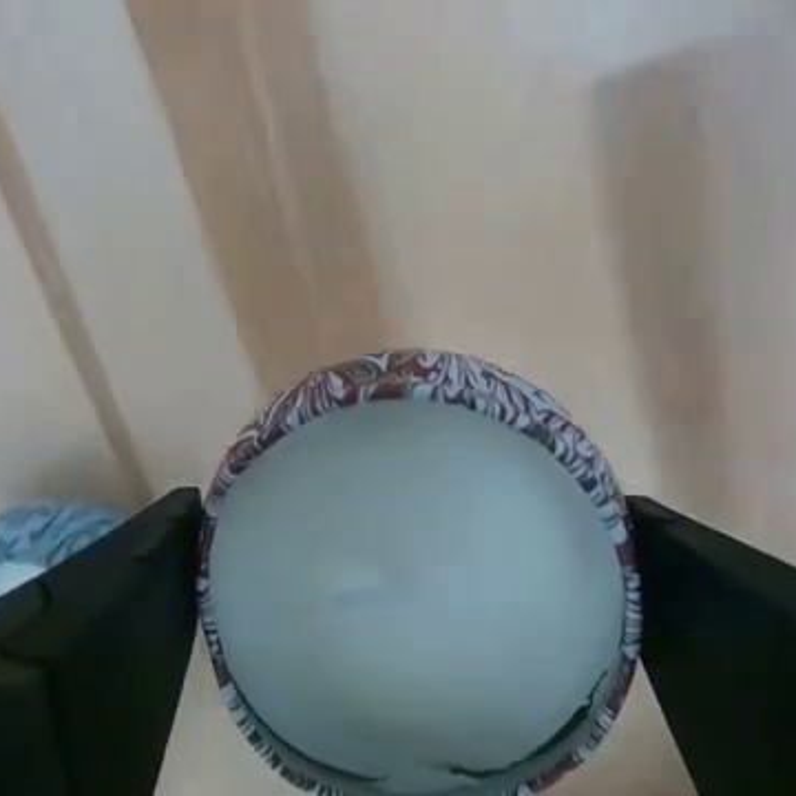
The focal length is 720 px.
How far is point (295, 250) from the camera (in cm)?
16.3
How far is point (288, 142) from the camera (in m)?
0.155
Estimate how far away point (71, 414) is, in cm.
18.2
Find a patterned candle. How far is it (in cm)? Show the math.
Pixel: (410, 595)
Edge pixels: (200, 572), (635, 572)
Apparent size = 635 - 200 = 435 px
Real size ≈ 5.5 cm
Depth = focal length × real size / apparent size = 720 × 5.5 / 435 = 9.1 cm
